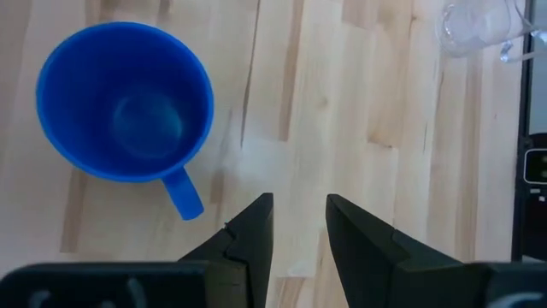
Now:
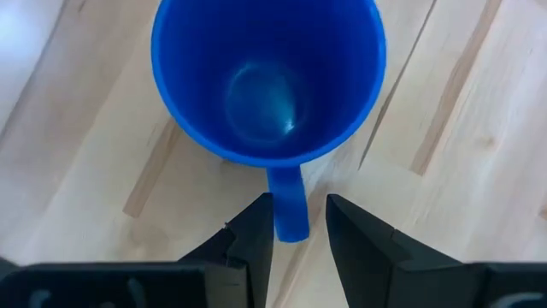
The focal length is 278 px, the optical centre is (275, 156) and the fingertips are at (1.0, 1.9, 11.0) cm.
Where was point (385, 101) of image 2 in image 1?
[244, 93]
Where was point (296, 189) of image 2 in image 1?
[186, 184]
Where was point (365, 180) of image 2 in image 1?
[250, 159]
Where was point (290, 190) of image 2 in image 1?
[183, 187]
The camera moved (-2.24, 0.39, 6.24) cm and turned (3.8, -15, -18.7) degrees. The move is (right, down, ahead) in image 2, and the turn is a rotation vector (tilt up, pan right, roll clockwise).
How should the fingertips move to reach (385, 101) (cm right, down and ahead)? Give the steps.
In image 1: (244, 93)
Lens distortion: small
With the camera's turn undone = (244, 93) rotated by (-3.8, 15, 18.7) degrees = (335, 116)
Disparity in x = 335 - 385 = -50 px
Pixels from centre = 335 - 275 = 60 px
Depth = (focal length * move right - pixels from centre * move ahead) / disparity = (278 * (-2.24) - 60 * 6.24) / (-50) = (-622.72 - 374.4) / (-50) = -997.12 / (-50) = 19.9 cm
Right of the camera = (x - centre x) * depth / focal length = (385 - 275) * 19.9 / 278 = 7.9 cm
Down from the camera = (y - centre y) * depth / focal length = (101 - 156) * 19.9 / 278 = -3.9 cm
Offset = (right, down, depth) - fingertips = (7.9, -3.9, 19.9) - (1.0, 1.9, 11.0) = (6.9, -5.8, 8.9) cm
Is that point where the fingertips would close? no
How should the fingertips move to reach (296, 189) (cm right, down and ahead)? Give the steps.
In image 1: (186, 184)
Lens distortion: small
With the camera's turn undone = (186, 184) rotated by (-3.8, 15, 18.7) degrees = (253, 183)
Disparity in x = 253 - 296 = -43 px
Pixels from centre = 253 - 275 = -22 px
Depth = (focal length * move right - pixels from centre * move ahead) / disparity = (278 * (-2.24) - (-22) * 6.24) / (-43) = (-622.72 - (-137.28)) / (-43) = -485.44 / (-43) = 11.3 cm
Right of the camera = (x - centre x) * depth / focal length = (296 - 275) * 11.3 / 278 = 0.9 cm
Down from the camera = (y - centre y) * depth / focal length = (189 - 156) * 11.3 / 278 = 1.3 cm
Offset = (right, down, depth) - fingertips = (0.9, 1.3, 11.3) - (1.0, 1.9, 11.0) = (-0.1, -0.6, 0.3) cm
Is that point where the fingertips would close? maybe
